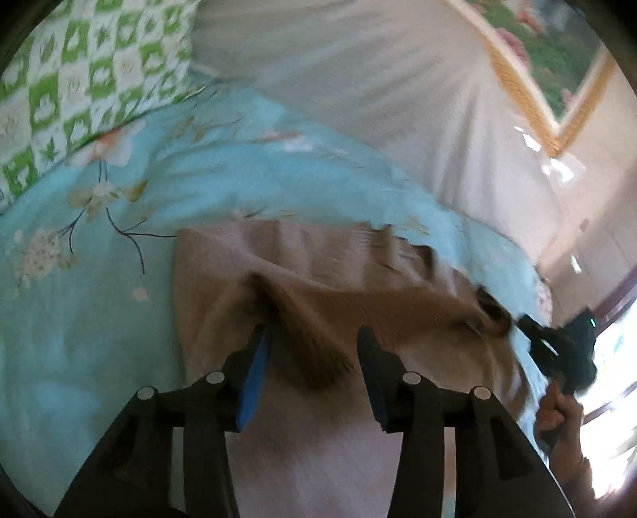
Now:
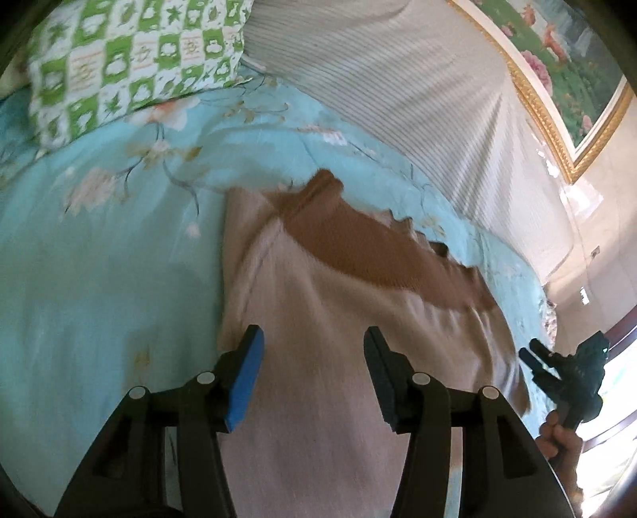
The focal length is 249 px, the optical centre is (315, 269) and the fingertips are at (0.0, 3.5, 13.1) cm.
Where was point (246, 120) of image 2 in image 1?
[195, 140]
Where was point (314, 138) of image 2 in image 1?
[273, 148]
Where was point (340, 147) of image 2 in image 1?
[305, 153]
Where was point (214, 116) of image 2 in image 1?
[161, 140]
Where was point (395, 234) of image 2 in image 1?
[376, 248]
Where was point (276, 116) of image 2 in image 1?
[230, 128]
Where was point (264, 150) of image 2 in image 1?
[216, 173]
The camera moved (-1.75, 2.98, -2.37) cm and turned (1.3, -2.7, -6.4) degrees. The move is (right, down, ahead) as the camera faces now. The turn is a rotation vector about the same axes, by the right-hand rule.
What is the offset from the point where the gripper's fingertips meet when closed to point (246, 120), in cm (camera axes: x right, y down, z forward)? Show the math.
Same point in image 1: (195, 140)
Lens distortion: too large to triangulate
Depth ≈ 23.7 cm
Right of the camera ≈ -7.8 cm
Down from the camera ≈ -16.8 cm
From the fingertips = (right, down, depth) - fingertips = (-7.8, -16.8, 23.7) - (0.0, 3.5, 13.1) = (-7.8, -20.3, 10.6) cm
Between the fingers? no
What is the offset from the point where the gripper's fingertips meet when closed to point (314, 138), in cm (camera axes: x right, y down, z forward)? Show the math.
Same point in image 1: (273, 148)
Lens distortion: too large to triangulate
Depth ≈ 28.3 cm
Right of the camera ≈ -0.1 cm
Down from the camera ≈ -16.5 cm
From the fingertips = (right, down, depth) - fingertips = (-0.1, -16.5, 28.3) - (0.0, 3.5, 13.1) = (-0.1, -20.0, 15.2) cm
Between the fingers? no
